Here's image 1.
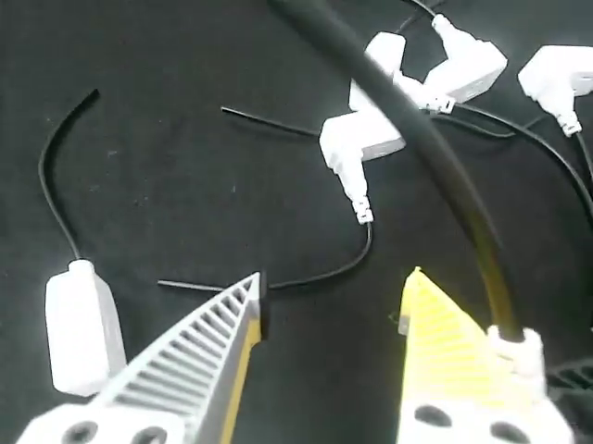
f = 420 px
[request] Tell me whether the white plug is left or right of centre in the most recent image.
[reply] Left
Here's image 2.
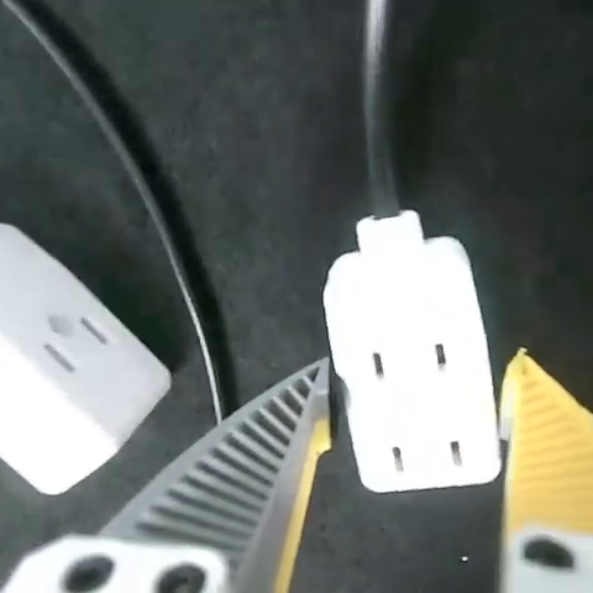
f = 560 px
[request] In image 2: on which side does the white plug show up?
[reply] Right
